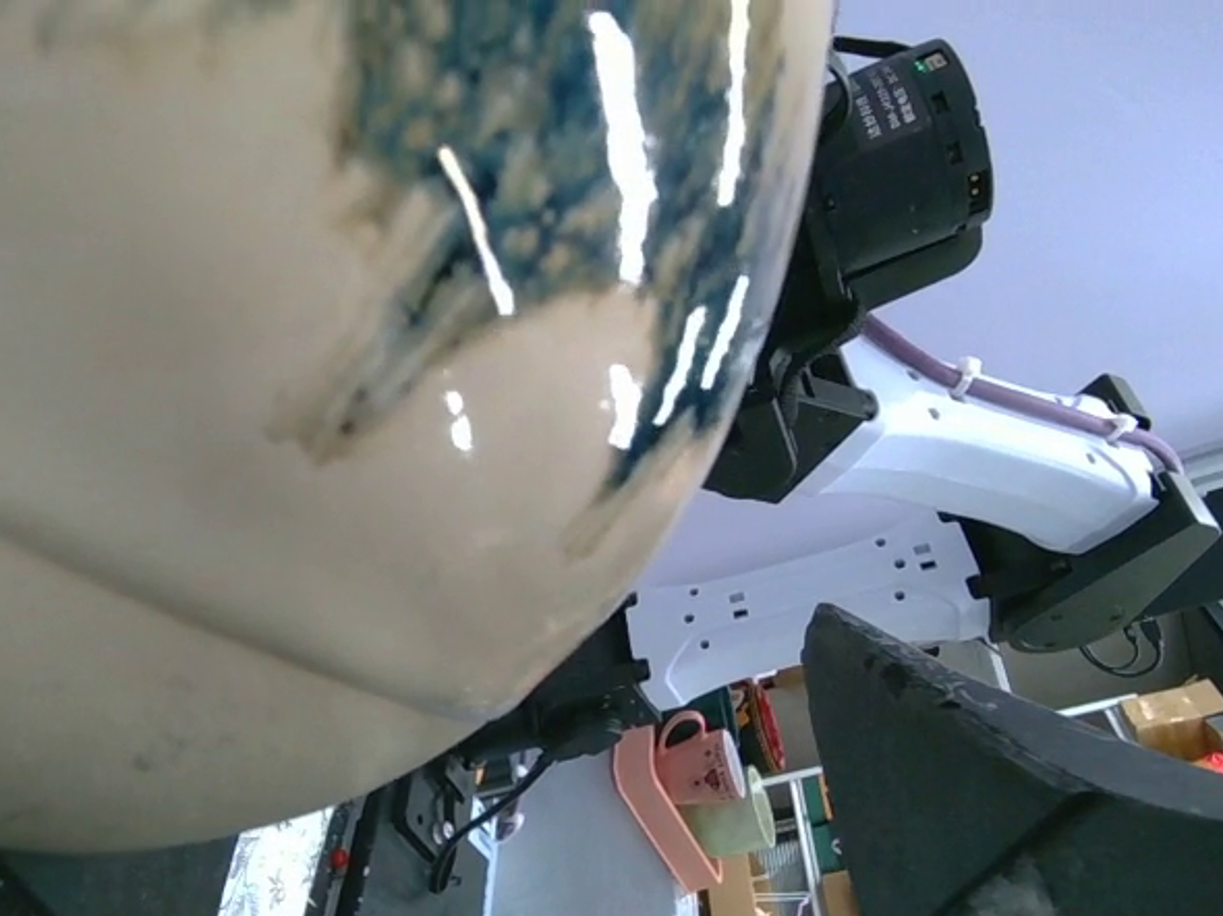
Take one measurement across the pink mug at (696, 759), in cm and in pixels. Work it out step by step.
Actual span ~ 8.2 cm
Endpoints: (658, 770), (736, 748)
Apparent span = sqrt((736 - 658)**2 + (770 - 748)**2) = 81 px
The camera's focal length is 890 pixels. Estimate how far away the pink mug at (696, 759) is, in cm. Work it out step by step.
Depth = focal length * actual span / apparent span = 890 * 8.2 / 81 = 90.1 cm
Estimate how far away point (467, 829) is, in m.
0.55
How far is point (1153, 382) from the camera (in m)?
0.76
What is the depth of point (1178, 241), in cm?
68.9
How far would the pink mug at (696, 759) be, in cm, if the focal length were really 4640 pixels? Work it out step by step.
Depth = focal length * actual span / apparent span = 4640 * 8.2 / 81 = 469.7 cm
